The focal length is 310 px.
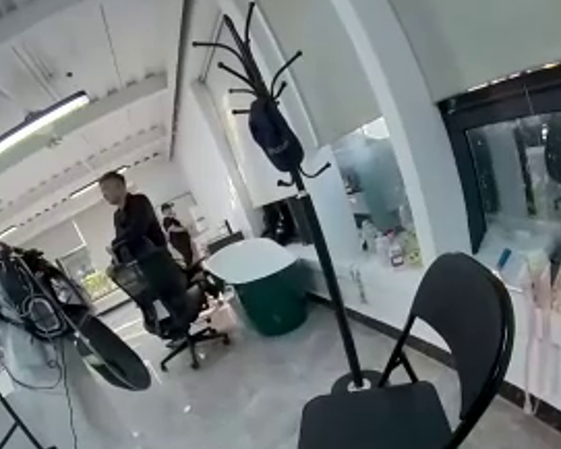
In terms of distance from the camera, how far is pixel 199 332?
8.926 ft

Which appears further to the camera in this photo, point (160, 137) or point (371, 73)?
point (160, 137)

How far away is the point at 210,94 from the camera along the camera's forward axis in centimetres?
380.8

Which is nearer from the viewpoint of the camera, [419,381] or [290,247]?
[419,381]

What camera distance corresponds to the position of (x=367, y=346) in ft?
6.011

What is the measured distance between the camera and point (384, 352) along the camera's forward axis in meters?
1.713

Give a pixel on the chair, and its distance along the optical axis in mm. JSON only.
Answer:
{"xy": [408, 406], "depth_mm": 752}

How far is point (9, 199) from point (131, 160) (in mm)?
2129

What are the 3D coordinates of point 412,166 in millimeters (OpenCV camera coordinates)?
(527, -247, 1313)

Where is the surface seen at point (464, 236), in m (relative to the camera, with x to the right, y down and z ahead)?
(0.833, 0.014, 1.410)

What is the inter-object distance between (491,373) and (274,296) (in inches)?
79.34

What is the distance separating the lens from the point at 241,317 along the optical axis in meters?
3.007

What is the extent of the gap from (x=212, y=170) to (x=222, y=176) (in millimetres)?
344

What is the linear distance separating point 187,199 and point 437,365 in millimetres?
4772

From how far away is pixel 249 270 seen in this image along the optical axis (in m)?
2.556

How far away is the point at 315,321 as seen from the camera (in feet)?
7.981

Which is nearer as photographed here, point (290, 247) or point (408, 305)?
point (408, 305)

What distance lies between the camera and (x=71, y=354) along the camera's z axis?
39.70 inches
